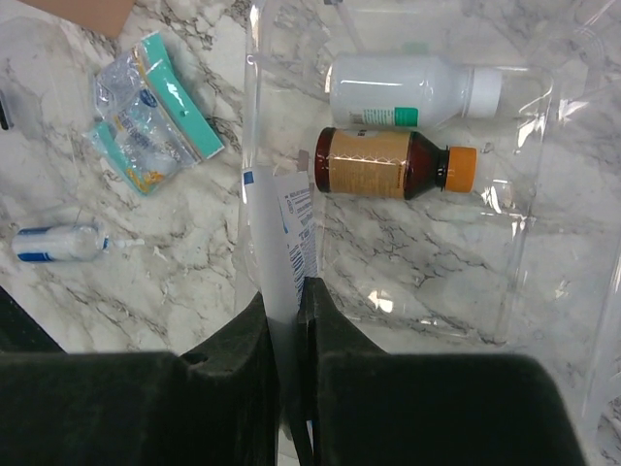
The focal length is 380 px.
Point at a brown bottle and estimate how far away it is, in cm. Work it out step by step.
Pixel: (382, 164)
Edge pixels: (315, 160), (474, 169)
Apparent size = √((474 − 315)² + (169 − 160)²) = 159 px
Real size ≈ 9.8 cm
Depth = focal length × real size / apparent size = 380 × 9.8 / 159 = 23.4 cm
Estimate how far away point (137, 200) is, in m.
0.348
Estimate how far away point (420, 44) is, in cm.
25.9
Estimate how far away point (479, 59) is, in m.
0.250
